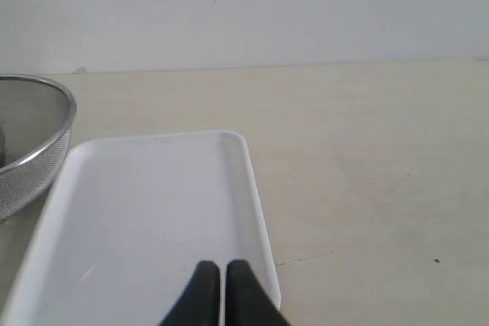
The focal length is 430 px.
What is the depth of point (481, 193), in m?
0.400
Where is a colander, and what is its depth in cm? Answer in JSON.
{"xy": [34, 108], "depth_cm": 46.0}
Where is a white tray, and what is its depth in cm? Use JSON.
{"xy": [140, 208], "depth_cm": 40.2}
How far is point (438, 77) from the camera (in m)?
0.609
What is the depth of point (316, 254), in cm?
34.7
